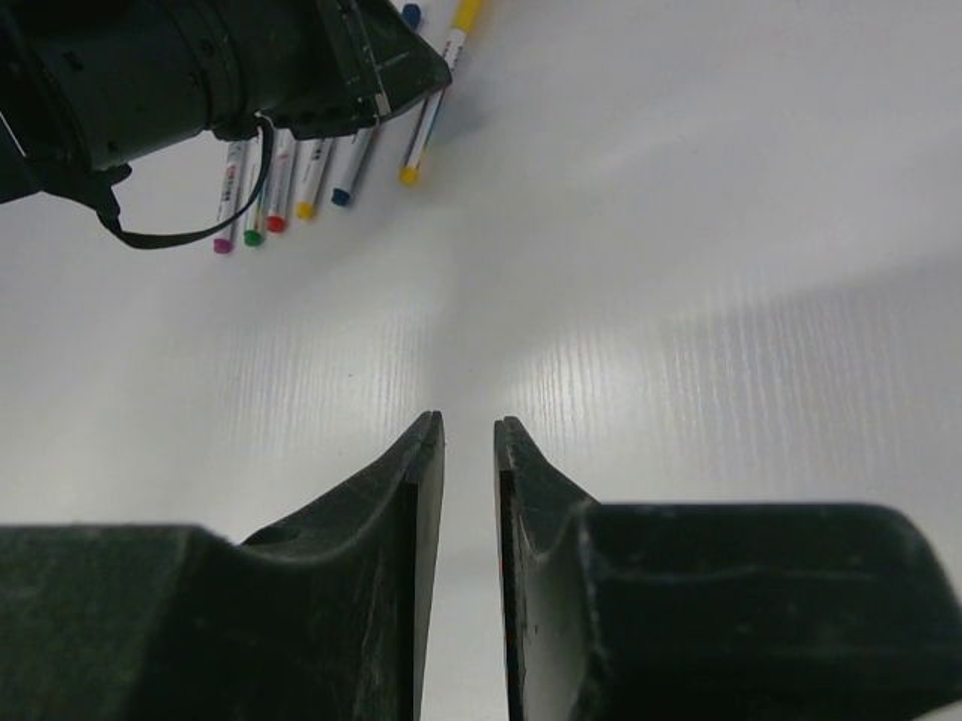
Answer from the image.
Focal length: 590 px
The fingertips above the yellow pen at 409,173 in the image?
No.
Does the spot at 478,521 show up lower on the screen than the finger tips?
Yes.
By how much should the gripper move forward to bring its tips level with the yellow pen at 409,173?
0.218 metres ahead.
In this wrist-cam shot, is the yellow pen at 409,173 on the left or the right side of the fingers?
Should be left.
